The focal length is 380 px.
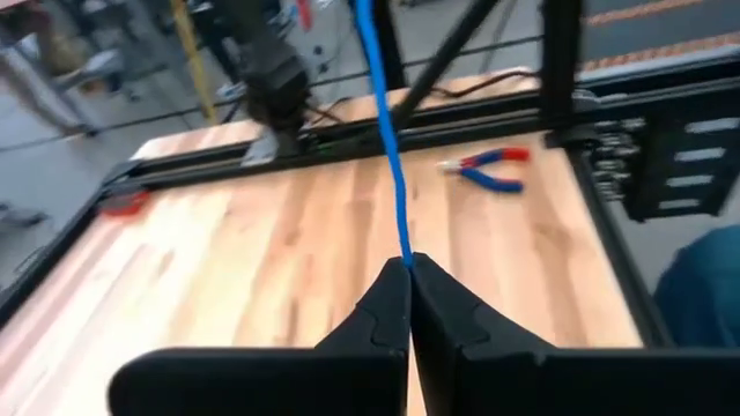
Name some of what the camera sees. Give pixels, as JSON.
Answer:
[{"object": "blue cord", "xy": [382, 127]}]

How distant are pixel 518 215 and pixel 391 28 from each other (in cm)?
60.7

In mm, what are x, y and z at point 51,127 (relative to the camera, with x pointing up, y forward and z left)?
(614, 2717, 2356)

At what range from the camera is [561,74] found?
1.374 ft

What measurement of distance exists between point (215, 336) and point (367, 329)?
1.225ft

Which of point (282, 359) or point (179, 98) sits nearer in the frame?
point (282, 359)

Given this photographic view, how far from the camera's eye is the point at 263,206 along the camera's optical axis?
51.5 centimetres

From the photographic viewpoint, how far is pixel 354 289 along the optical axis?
1.250ft

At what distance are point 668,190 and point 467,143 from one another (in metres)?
0.282

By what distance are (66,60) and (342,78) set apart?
209.6 centimetres

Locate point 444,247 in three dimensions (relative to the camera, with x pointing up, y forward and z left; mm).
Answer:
(-38, 388, -74)

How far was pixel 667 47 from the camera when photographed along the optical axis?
1.679 meters

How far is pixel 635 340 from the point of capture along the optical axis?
0.281 m

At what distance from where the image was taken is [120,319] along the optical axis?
433mm

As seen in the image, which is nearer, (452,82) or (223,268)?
(223,268)

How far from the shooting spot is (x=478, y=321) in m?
0.066

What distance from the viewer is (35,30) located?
7.986ft

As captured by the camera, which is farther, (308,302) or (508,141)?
(508,141)
